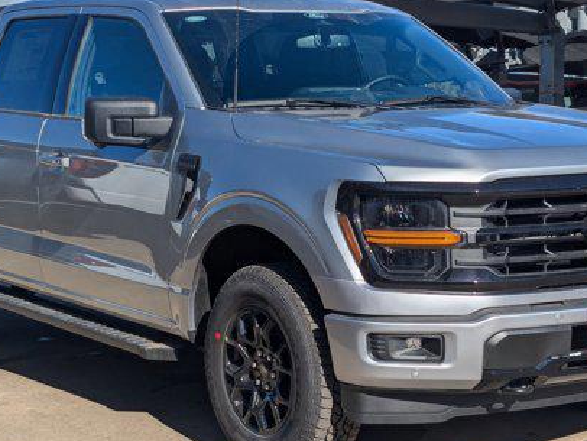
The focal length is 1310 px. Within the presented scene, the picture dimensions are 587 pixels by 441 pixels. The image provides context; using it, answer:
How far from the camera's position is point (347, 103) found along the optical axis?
5.61 metres

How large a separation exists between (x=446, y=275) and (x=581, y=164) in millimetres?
668

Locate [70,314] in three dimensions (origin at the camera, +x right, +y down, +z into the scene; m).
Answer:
(-1.10, 0.46, 6.44)

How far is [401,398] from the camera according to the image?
4694 mm

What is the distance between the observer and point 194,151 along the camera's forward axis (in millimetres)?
5367

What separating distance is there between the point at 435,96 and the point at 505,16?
1153 cm

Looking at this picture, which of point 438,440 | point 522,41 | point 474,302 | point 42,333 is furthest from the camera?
point 522,41

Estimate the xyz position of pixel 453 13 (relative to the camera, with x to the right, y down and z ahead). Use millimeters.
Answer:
(2094, -2710, 17285)

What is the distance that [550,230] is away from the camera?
468 cm

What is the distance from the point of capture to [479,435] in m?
5.63

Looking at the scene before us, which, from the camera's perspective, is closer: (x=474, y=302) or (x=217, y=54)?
(x=474, y=302)

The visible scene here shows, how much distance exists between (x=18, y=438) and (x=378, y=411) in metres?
1.79

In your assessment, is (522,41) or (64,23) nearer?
(64,23)

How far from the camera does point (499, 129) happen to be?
506 centimetres

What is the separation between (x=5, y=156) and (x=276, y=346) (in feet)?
7.34

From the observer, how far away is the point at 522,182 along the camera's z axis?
4.62 m

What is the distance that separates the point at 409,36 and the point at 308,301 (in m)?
2.00

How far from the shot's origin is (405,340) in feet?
15.0

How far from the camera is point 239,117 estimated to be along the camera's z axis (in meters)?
5.29

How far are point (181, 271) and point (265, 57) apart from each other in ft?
3.47

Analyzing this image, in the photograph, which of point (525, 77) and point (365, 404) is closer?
point (365, 404)

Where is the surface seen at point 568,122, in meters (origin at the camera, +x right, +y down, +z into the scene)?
(1.12, -0.40, 5.36)

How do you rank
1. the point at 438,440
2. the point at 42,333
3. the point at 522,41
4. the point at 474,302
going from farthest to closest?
the point at 522,41 → the point at 42,333 → the point at 438,440 → the point at 474,302
